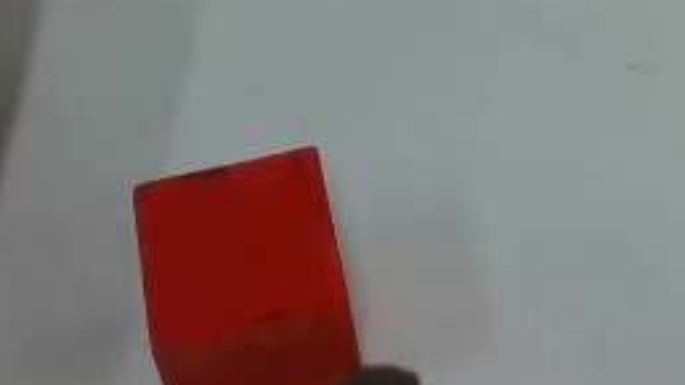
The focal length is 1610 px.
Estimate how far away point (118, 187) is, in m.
0.472
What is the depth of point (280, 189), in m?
0.408
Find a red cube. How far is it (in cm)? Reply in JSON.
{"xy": [248, 309], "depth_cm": 38.9}
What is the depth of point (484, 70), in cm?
49.5
